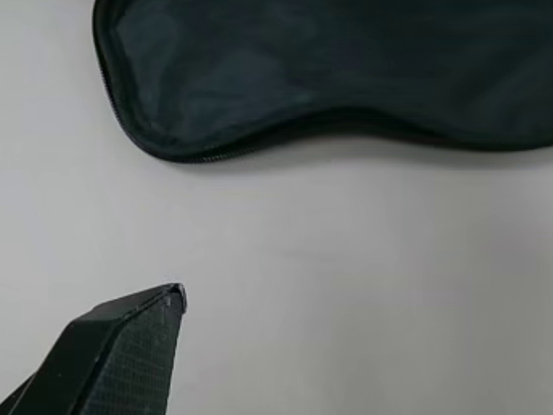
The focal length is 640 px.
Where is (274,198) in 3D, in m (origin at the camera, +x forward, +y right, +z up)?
(0.252, -0.001, 0.003)

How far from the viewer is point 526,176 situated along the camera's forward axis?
26.5cm

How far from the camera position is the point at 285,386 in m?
0.20

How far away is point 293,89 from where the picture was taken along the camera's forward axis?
0.905 ft

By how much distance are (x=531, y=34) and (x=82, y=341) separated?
0.960 ft

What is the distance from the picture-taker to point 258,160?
26.3 centimetres

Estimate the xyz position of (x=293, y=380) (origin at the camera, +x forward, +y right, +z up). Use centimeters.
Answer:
(20.1, 0.6, -5.6)

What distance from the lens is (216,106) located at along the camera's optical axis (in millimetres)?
268

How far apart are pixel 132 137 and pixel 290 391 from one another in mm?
121

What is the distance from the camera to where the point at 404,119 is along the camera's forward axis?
0.27 metres

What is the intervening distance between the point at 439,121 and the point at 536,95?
5.3 cm

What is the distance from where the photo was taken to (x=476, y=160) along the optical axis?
0.27 metres

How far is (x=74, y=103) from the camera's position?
27.7 centimetres

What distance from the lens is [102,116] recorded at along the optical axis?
0.27 metres

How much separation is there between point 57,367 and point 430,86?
0.24 metres

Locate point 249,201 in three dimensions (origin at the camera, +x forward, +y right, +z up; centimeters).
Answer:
(25.1, -1.0, 0.2)

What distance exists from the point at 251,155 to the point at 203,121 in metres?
0.02

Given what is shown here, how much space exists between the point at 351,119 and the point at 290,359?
0.11 meters
